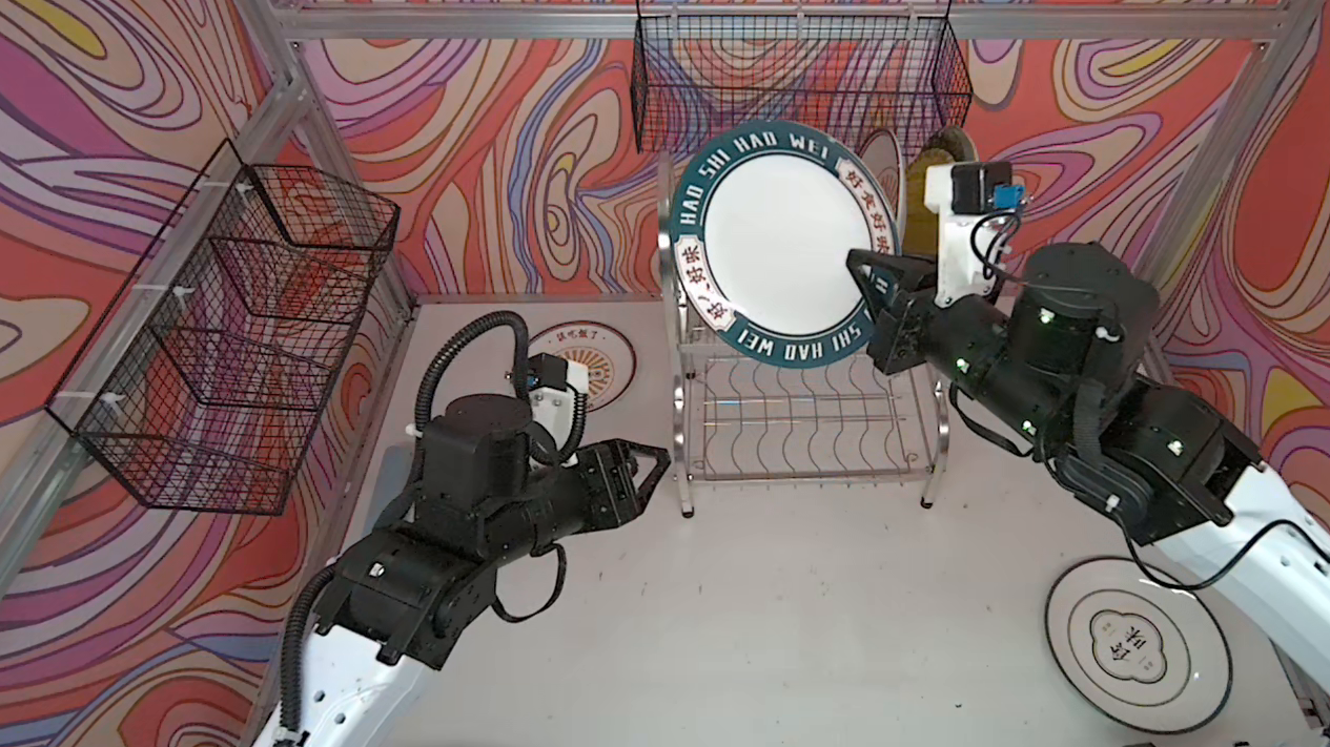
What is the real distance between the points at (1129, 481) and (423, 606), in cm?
41.1
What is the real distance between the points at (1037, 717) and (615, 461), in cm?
57.3
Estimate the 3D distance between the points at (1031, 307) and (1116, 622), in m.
0.635
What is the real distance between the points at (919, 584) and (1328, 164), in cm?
66.2
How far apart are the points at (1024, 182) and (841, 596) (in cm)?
64.9
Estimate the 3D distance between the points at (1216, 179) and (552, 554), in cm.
102.2
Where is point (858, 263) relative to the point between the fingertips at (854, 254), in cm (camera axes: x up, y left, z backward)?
-0.8, -0.2, 1.0
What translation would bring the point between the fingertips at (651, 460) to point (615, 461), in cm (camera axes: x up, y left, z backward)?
0.8, 1.9, 8.0
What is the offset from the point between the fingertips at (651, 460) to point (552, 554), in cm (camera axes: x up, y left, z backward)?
-6.1, 6.5, 9.8
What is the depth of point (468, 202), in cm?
113.1
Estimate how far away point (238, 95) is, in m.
0.872
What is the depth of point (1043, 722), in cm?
83.8
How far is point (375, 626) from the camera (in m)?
0.468
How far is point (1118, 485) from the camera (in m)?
0.424
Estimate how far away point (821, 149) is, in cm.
56.3
